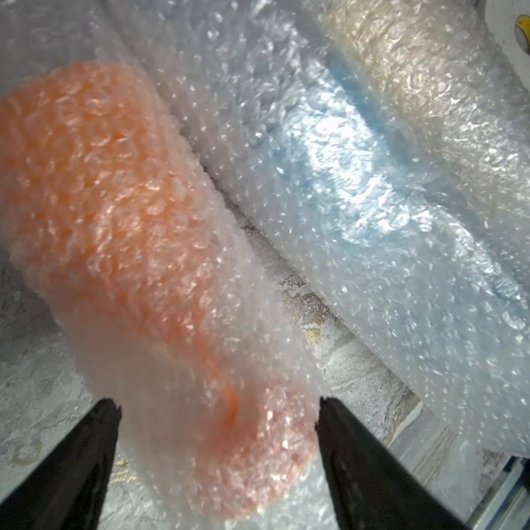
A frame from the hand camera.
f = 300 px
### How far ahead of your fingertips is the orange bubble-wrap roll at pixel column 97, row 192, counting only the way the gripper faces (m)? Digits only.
0.034

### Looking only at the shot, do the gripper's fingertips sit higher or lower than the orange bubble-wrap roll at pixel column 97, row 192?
lower

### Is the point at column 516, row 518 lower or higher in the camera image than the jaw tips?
lower

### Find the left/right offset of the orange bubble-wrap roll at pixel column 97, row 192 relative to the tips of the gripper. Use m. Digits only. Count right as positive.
-0.041

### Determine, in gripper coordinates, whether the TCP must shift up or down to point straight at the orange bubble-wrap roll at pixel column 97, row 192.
up

